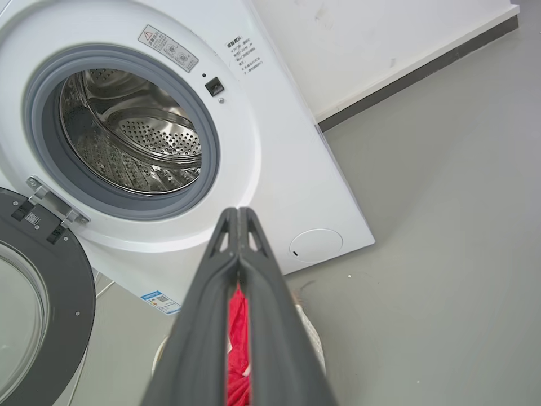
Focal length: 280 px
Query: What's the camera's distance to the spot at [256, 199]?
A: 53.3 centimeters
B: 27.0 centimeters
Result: A
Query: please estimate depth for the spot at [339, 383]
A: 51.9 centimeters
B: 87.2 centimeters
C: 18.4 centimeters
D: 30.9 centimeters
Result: A
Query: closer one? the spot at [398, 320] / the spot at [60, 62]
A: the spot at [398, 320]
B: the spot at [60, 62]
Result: B
